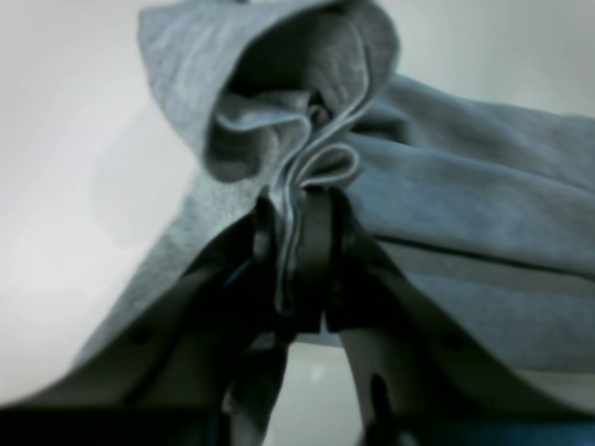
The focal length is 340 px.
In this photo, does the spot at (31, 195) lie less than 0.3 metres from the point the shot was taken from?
yes
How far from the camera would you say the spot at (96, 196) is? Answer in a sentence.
I'd estimate 0.192 metres.
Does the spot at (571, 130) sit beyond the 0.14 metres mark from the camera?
yes
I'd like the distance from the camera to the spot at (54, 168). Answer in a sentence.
That's 0.188 metres.
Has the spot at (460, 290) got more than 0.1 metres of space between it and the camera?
yes
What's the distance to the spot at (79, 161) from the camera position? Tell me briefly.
Estimated at 0.189 metres.
